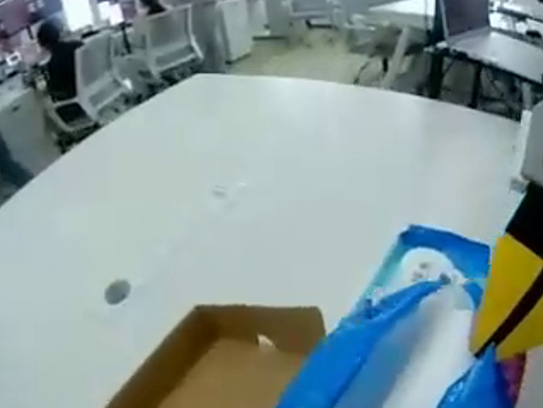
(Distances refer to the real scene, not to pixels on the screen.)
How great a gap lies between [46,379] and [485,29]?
1.23 m

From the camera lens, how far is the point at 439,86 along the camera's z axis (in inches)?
35.18

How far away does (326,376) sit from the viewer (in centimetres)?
12.5

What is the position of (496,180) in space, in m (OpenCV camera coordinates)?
(0.344, -0.049, 0.484)

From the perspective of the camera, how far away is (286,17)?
434.8 centimetres

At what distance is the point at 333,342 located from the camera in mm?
136

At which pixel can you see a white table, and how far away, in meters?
[267, 180], 0.566 meters

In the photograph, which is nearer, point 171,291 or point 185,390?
point 185,390

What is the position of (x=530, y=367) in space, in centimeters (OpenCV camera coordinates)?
(24.8, 15.0, 25.5)

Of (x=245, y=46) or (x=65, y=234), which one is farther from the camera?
(x=245, y=46)

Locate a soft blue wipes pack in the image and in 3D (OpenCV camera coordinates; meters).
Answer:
(412, 376), at (0.053, 0.064, 0.118)

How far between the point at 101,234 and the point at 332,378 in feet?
1.67

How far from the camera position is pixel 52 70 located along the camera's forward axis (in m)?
2.08

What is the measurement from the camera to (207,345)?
0.33 m

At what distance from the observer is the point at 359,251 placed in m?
0.42

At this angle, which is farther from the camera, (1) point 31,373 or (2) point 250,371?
(1) point 31,373

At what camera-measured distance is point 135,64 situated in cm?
275.4

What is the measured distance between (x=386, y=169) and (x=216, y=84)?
65.1 centimetres

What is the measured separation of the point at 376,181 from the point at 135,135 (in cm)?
58.9
